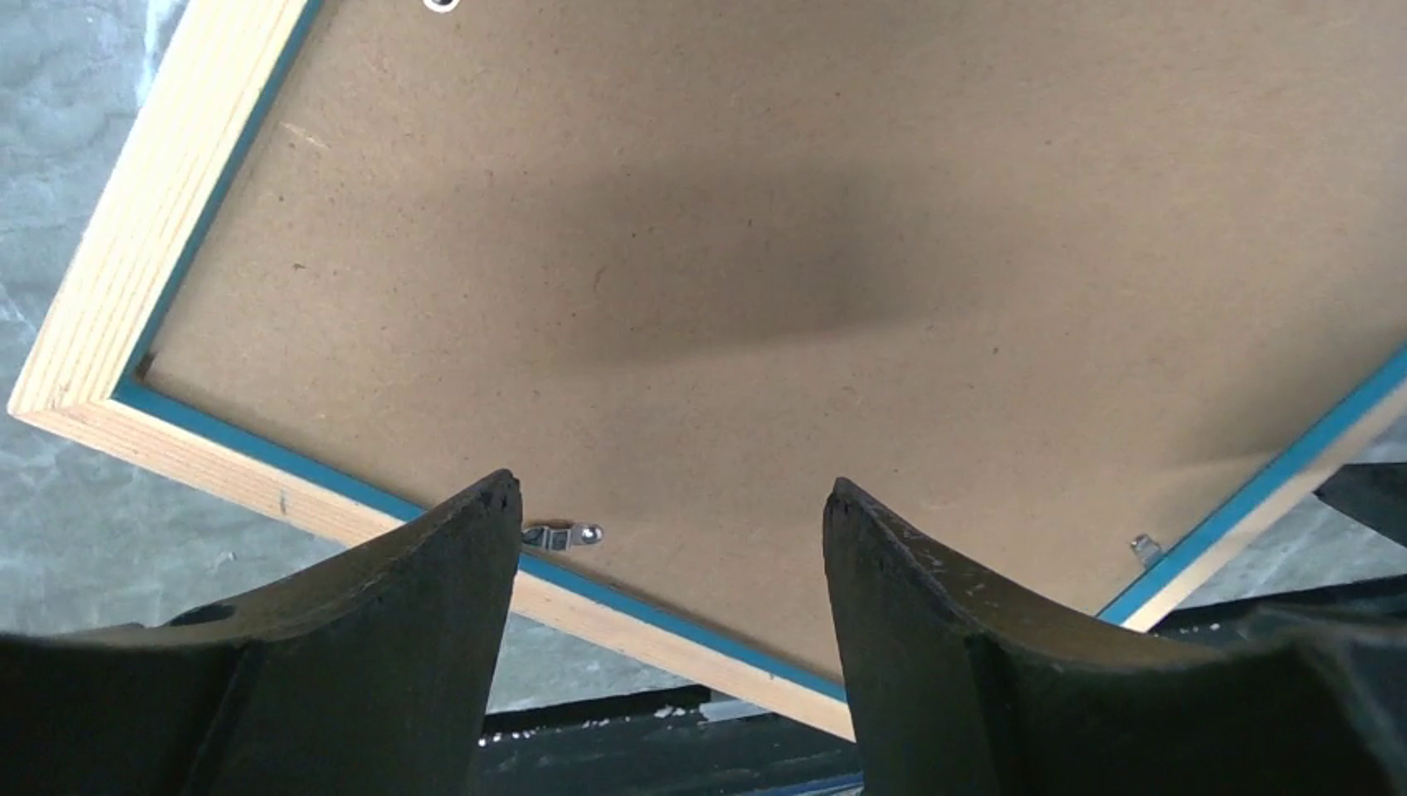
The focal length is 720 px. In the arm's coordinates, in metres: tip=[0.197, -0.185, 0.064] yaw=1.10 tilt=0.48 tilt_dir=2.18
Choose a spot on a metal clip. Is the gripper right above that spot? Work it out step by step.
Metal clip: pixel (555, 534)
Spot straight below the gripper: (634, 382)
Gap right in the picture: about -0.026 m
Gap up in the picture: about -0.049 m
Picture right, in the arm's axes = (cos(yaw), sin(yaw)) = (cos(1.10), sin(1.10)) = (0.454, 0.891)
Picture up, in the arm's axes = (-sin(yaw), cos(yaw)) = (-0.891, 0.454)
Move = gap right * picture right + gap up * picture up = -0.026 * (0.454, 0.891) + (-0.049) * (-0.891, 0.454) = (0.032, -0.045) m
New position = tip + move = (0.197, -0.185) + (0.032, -0.045) = (0.229, -0.230) m
Length of the move = sqrt(0.032^2 + (-0.045)^2) = 0.055 m
Lined up (within 0.02 m)? 0.055 >= 0.02, so no
